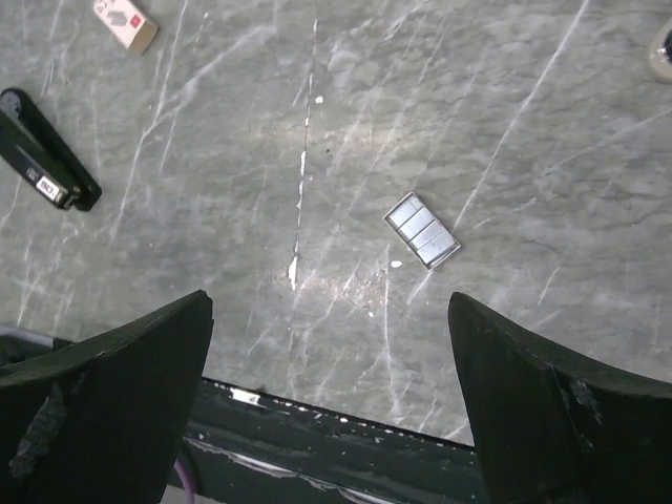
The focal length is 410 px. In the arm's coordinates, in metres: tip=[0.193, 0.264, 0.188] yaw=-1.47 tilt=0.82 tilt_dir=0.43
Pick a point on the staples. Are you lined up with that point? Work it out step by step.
Staples: at (422, 232)
Spot straight below the gripper: (414, 250)
Offset right in the image ≈ 0.005 m
Offset up in the image ≈ 0.015 m
Image right, in the arm's axes = (cos(yaw), sin(yaw)) = (cos(-1.47), sin(-1.47)) = (0.101, -0.995)
Image up, in the arm's axes = (-sin(yaw), cos(yaw)) = (0.995, 0.101)
Move = offset right × image right + offset up × image up = 0.005 × (0.101, -0.995) + 0.015 × (0.995, 0.101) = (0.015, -0.003) m
Target = tip + move = (0.193, 0.264) + (0.015, -0.003) = (0.208, 0.261) m
Distance to move = √(0.015² + (-0.003)²) = 0.015 m
Lined up (within 0.02 m)? 0.015 < 0.02, so yes
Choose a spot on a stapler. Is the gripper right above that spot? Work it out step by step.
Stapler: at (47, 167)
Spot straight below the gripper: (414, 250)
Offset right in the image ≈ -0.327 m
Offset up in the image ≈ 0.068 m
Image right, in the arm's axes = (cos(yaw), sin(yaw)) = (cos(-1.47), sin(-1.47)) = (0.101, -0.995)
Image up, in the arm's axes = (-sin(yaw), cos(yaw)) = (0.995, 0.101)
Move = offset right × image right + offset up × image up = -0.327 × (0.101, -0.995) + 0.068 × (0.995, 0.101) = (0.035, 0.332) m
Target = tip + move = (0.193, 0.264) + (0.035, 0.332) = (0.228, 0.596) m
Distance to move = √(0.035² + 0.332²) = 0.334 m
Lined up (within 0.02 m)? 0.334 ≥ 0.02, so no
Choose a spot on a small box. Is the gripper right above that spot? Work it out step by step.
Small box: at (124, 23)
Spot straight below the gripper: (414, 250)
Offset right in the image ≈ -0.250 m
Offset up in the image ≈ 0.190 m
Image right, in the arm's axes = (cos(yaw), sin(yaw)) = (cos(-1.47), sin(-1.47)) = (0.101, -0.995)
Image up, in the arm's axes = (-sin(yaw), cos(yaw)) = (0.995, 0.101)
Move = offset right × image right + offset up × image up = -0.250 × (0.101, -0.995) + 0.190 × (0.995, 0.101) = (0.164, 0.268) m
Target = tip + move = (0.193, 0.264) + (0.164, 0.268) = (0.357, 0.532) m
Distance to move = √(0.164² + 0.268²) = 0.314 m
Lined up (within 0.02 m)? 0.314 ≥ 0.02, so no
